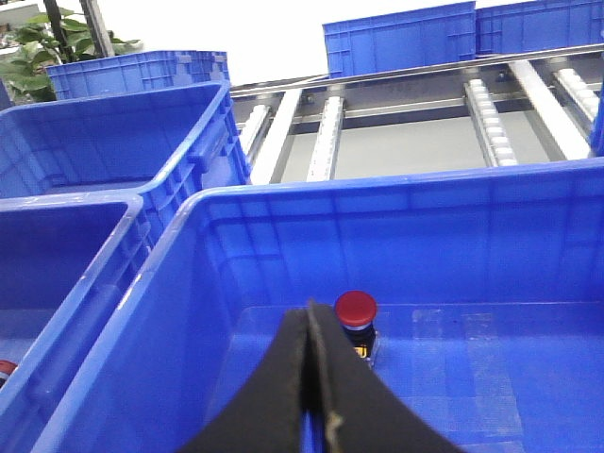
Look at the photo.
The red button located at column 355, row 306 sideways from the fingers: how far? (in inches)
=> right 1.9 inches
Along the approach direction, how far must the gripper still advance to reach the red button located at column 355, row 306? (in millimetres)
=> roughly 255 millimetres
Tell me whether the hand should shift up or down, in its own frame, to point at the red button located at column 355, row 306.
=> down
